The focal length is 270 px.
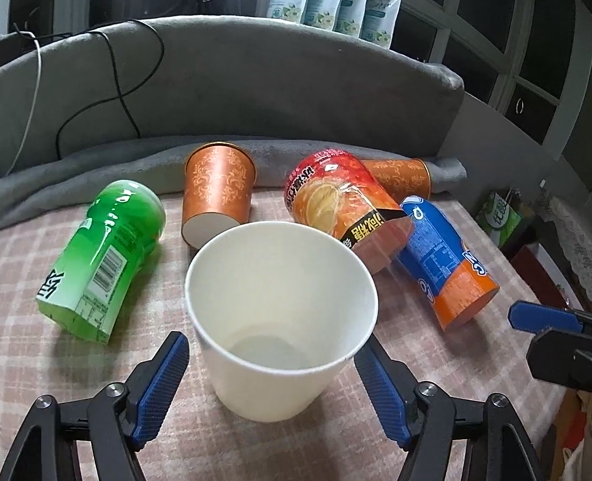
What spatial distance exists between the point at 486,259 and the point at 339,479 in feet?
1.051

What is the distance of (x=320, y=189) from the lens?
20.2 cm

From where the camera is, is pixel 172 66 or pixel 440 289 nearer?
pixel 440 289

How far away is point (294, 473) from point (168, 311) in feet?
0.449

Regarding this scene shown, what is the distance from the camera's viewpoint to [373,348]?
0.094 m

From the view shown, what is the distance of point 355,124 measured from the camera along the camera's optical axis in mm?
339

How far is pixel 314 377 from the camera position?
0.075 metres

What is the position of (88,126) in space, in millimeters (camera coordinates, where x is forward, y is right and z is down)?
(215, -223, -134)

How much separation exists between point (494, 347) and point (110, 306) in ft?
1.044

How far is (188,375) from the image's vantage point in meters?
0.142

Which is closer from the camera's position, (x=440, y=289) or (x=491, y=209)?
(x=440, y=289)

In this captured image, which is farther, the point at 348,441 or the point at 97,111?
the point at 97,111

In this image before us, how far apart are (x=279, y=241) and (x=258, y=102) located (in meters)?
0.225

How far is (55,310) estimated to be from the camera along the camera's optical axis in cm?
10.5

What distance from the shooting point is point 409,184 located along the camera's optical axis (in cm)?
28.6

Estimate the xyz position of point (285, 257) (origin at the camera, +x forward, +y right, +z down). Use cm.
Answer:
(12.8, -0.5, 0.8)

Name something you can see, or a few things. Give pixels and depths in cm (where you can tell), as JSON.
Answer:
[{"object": "green cup", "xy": [110, 253], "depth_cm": 13.8}, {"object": "red cup", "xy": [343, 204], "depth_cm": 19.0}, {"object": "plaid cloth", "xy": [13, 389]}, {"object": "orange patterned cup", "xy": [218, 191], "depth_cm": 19.5}, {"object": "white paper cup", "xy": [281, 314], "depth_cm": 15.0}, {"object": "blue-orange cup", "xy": [444, 257], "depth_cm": 19.5}]

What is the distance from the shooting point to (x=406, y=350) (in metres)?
0.184
